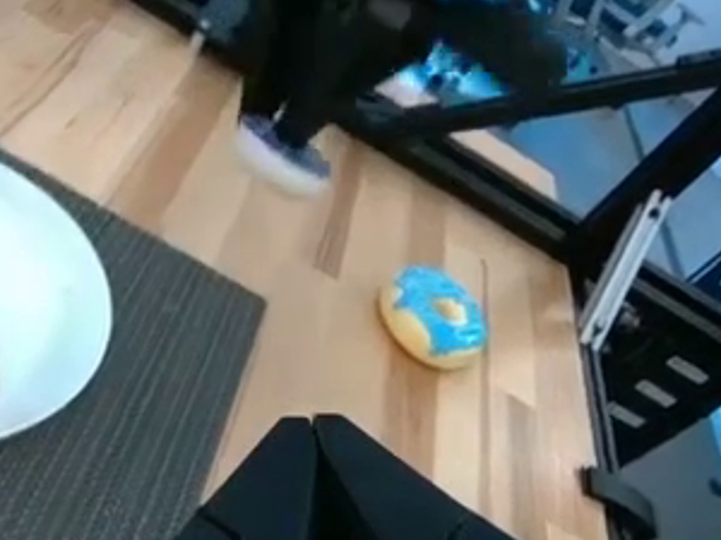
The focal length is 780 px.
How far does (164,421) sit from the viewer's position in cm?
39.6

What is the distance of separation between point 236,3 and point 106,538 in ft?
1.78

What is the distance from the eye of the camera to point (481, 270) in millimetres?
713

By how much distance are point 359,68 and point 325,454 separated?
263 millimetres

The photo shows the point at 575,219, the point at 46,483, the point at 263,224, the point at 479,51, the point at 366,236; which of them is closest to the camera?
the point at 479,51

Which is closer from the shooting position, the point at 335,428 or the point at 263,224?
the point at 335,428

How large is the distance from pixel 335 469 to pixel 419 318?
469 mm

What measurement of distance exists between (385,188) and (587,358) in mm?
231

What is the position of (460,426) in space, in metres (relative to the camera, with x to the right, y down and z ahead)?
(0.066, 0.107, 0.540)

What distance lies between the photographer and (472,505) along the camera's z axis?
493 mm

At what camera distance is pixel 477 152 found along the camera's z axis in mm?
869

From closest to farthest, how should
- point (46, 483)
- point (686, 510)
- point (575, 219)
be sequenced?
point (46, 483) → point (575, 219) → point (686, 510)

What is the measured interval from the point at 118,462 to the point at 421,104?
0.52m

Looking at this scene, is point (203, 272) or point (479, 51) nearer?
point (479, 51)

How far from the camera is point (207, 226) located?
20.95 inches

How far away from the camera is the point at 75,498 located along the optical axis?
33.7 centimetres

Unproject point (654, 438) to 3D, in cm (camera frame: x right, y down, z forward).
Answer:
(32.7, 19.1, 92.1)

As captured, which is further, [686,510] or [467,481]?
[686,510]

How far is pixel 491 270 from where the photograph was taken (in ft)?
2.38

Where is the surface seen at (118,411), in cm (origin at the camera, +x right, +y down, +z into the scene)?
(-12.4, 7.3, 38.3)

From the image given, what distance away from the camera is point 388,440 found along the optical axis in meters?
0.49

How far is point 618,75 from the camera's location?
0.71m

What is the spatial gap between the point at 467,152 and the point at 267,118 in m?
0.49
